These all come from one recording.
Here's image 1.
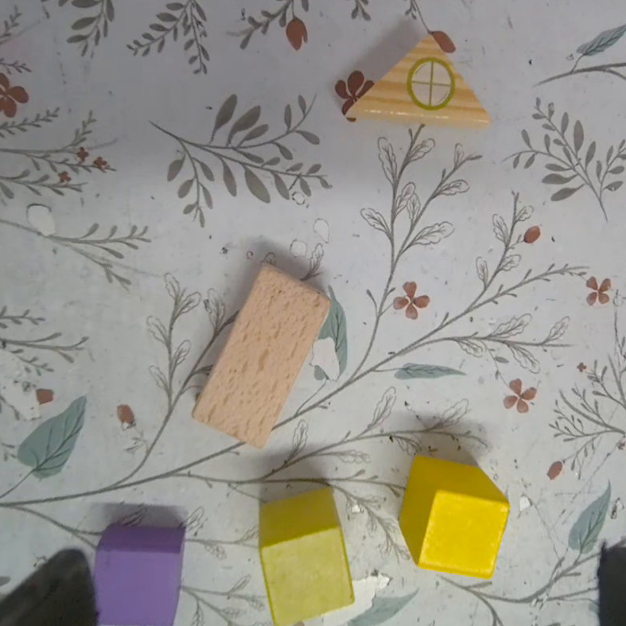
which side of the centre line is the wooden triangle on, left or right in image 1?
right
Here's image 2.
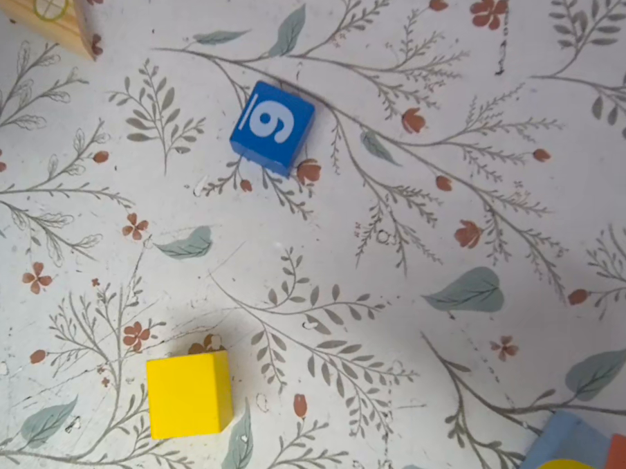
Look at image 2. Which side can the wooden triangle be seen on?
left
